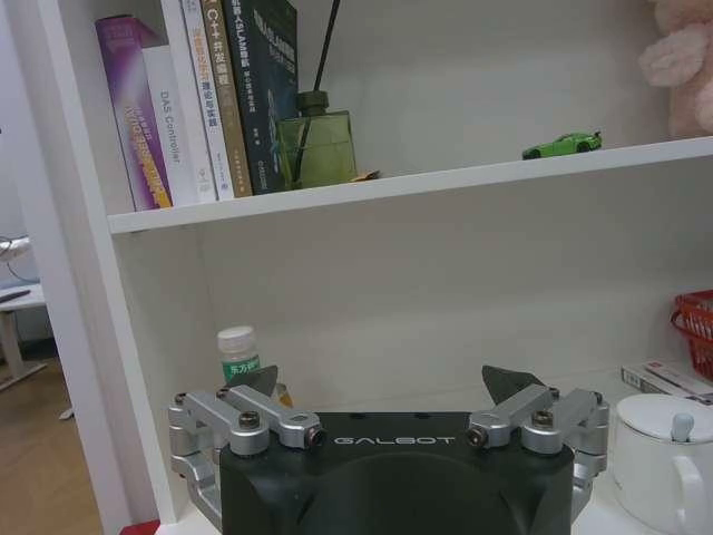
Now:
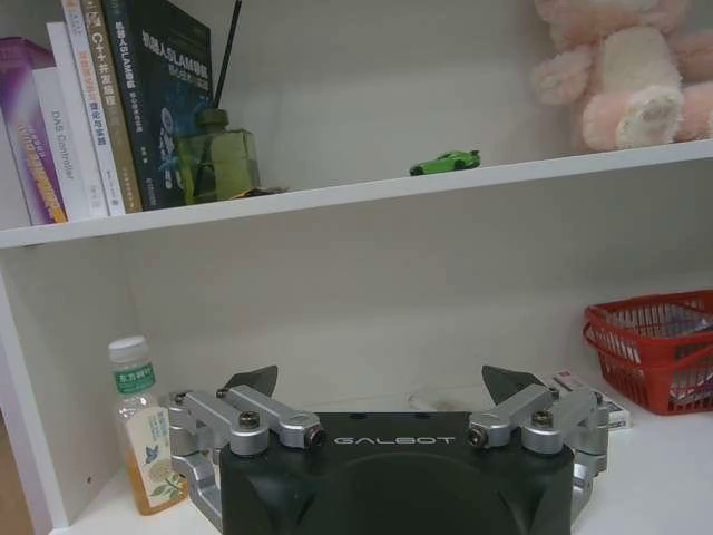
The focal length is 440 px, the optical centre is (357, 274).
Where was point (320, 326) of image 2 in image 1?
[401, 317]
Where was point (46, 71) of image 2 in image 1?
[155, 50]
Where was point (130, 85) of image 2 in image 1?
[245, 63]
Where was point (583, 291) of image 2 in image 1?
[669, 281]
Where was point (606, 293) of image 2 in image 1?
[693, 283]
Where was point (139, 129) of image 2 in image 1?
[252, 110]
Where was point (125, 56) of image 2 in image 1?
[240, 33]
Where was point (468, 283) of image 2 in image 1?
[553, 273]
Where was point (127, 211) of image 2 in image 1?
[236, 195]
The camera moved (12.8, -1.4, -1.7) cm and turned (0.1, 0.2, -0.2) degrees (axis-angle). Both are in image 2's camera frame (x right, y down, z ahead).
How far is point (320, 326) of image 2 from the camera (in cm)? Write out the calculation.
Match in image 1: (401, 317)
Lens distortion: small
Corrected for the turn = (401, 317) rotated by (-0.1, -0.2, 0.2) degrees = (399, 318)
Parallax in x = 399 − 320 = 79 px
Pixels from centre = 399 − 357 = 42 px
Depth = (focal length × move right − pixels from centre × move ahead) / parallax = (440 × 12.8 − 42 × (-1.7)) / 79 = (5632 − (-71.4)) / 79 = 5703.4 / 79 = 72.2 cm
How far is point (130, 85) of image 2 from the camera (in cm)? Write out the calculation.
Match in image 1: (245, 63)
Lens distortion: small
Corrected for the turn = (245, 63) rotated by (-0.1, -0.2, 0.2) degrees = (244, 63)
Parallax in x = 244 − 130 = 114 px
Pixels from centre = 244 − 357 = -113 px
Depth = (focal length × move right − pixels from centre × move ahead) / parallax = (440 × 12.8 − (-113) × (-1.7)) / 114 = (5632 − 192.1) / 114 = 5439.9 / 114 = 47.7 cm
